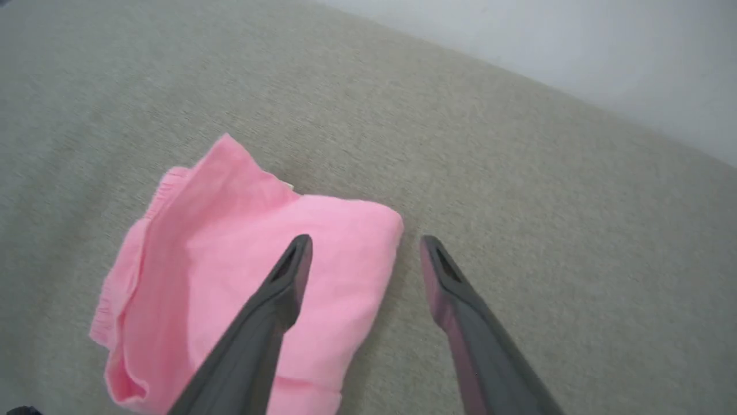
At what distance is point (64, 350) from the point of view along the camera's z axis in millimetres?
194

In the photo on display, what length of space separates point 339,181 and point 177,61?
0.715ft

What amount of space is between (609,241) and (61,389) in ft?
1.436

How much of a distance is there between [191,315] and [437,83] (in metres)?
0.297

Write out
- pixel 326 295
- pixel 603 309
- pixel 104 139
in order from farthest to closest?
pixel 104 139
pixel 603 309
pixel 326 295

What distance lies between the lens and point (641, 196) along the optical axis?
0.257 metres

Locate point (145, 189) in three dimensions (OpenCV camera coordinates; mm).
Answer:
(-176, -13, 224)

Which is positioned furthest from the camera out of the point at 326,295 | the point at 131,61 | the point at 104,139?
the point at 131,61

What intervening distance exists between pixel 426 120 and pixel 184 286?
0.236 meters

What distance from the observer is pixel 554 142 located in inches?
10.86

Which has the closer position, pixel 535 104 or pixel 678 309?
pixel 678 309

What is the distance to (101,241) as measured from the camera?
0.695 ft

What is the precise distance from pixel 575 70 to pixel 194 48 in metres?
0.491

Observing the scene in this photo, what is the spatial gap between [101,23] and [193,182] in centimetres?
32.2

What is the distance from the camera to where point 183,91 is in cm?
26.6

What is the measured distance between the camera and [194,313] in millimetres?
164

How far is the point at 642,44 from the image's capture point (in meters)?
0.328

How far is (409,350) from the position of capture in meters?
0.192

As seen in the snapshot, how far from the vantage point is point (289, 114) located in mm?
261

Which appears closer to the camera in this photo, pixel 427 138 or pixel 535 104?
pixel 427 138

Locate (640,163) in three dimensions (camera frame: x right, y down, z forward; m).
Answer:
(0.280, -0.043, 0.278)

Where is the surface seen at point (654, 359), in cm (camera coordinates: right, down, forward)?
(21.5, 11.5, 19.8)

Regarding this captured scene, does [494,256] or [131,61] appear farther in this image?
[131,61]
